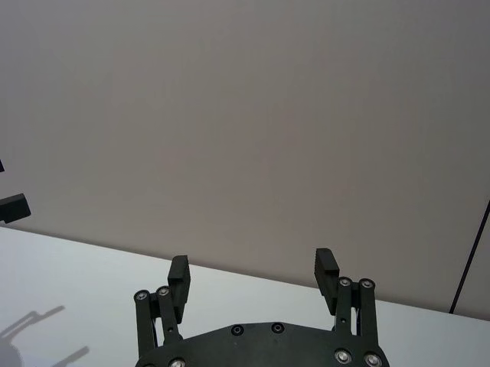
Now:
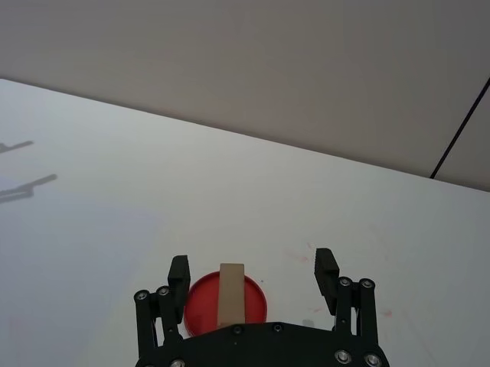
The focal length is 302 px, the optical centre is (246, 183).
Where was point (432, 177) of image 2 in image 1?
[451, 312]
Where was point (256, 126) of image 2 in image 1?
[273, 270]
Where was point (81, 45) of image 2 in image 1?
[112, 205]
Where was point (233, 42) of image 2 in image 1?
[249, 202]
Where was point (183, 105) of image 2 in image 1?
[203, 253]
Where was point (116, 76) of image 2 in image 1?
[142, 229]
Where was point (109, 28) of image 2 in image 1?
[138, 192]
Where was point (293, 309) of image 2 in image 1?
out of view
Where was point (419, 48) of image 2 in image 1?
[413, 203]
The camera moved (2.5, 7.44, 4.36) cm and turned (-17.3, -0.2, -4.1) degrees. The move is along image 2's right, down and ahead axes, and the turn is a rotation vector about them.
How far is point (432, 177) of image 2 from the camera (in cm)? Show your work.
In image 1: (451, 312)
Lens distortion: small
Corrected for the turn = (451, 312) rotated by (17.3, 0.2, 4.1) degrees = (430, 227)
Disparity in y = 227 - 177 = 50 px
Pixels from centre = 227 - 183 = 44 px
Depth = (focal length × move down - pixels from centre × move ahead) / disparity = (302 × 7.44 - 44 × 4.36) / 50 = (2246.88 - 191.84) / 50 = 2055.04 / 50 = 41.1 cm
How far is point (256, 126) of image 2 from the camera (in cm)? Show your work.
In image 1: (273, 270)
Lens distortion: small
Corrected for the turn = (273, 270) rotated by (17.3, 0.2, 4.1) degrees = (270, 178)
Disparity in y = 178 - 126 = 52 px
Pixels from centre = 178 - 183 = -5 px
Depth = (focal length × move down - pixels from centre × move ahead) / disparity = (302 × 7.44 - (-5) × 4.36) / 52 = (2246.88 - (-21.8)) / 52 = 2268.68 / 52 = 43.6 cm
